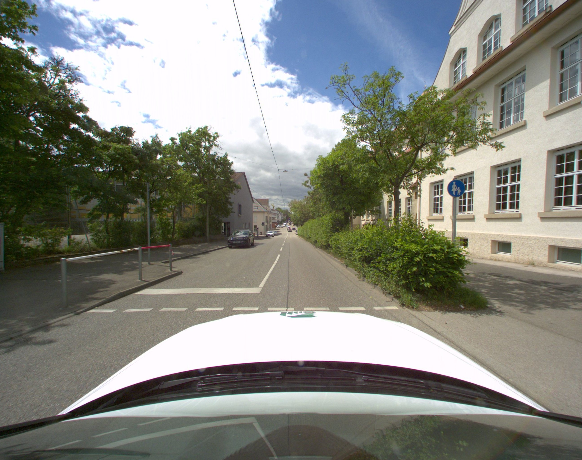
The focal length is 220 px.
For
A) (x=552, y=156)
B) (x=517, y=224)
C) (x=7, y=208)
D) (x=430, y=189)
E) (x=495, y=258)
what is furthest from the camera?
(x=430, y=189)

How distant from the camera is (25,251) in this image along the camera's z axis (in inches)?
324

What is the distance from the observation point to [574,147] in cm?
800

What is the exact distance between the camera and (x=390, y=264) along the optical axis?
15.6 feet

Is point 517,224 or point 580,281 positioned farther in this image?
point 517,224

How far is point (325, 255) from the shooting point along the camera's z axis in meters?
13.0

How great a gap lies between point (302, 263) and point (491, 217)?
991 cm

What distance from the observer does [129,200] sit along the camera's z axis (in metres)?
12.7

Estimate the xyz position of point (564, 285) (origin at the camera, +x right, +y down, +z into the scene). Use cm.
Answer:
(706, 146, 570)

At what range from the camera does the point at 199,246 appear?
17.8 metres

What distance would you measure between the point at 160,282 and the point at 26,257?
265 inches

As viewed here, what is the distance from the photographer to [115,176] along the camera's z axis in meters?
12.3

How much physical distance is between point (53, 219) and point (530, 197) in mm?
21472

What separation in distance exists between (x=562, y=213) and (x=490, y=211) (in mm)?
3107

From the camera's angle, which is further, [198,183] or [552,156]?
[198,183]

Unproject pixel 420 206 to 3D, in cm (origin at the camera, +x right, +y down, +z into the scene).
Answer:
(973, -170, 1691)

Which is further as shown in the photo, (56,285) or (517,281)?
(517,281)

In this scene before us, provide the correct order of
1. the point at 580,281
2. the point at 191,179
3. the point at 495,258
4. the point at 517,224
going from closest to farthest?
the point at 580,281 → the point at 517,224 → the point at 495,258 → the point at 191,179

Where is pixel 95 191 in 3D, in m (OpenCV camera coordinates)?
(-10.84, -1.97, 11.84)

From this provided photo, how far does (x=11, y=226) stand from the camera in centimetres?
767

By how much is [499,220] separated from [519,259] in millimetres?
1996

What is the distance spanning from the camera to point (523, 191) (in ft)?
31.3

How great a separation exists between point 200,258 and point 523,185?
15.7m
